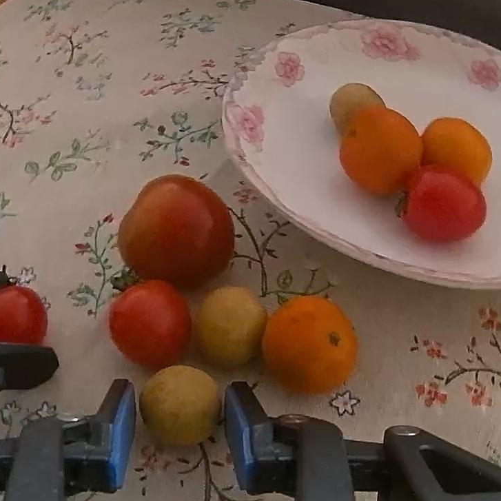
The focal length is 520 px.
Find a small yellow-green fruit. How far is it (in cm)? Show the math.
Position in the image: (180, 404)
Edges: (176, 365), (185, 446)
Span in the image = √((185 - 176)² + (446 - 365)²) = 81 px
Actual span ≈ 2.6 cm
Depth = focal length · actual span / span in the image = 520 · 2.6 / 81 = 16.7 cm
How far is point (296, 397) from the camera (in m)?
0.171
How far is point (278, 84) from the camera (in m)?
0.244
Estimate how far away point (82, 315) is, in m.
0.202
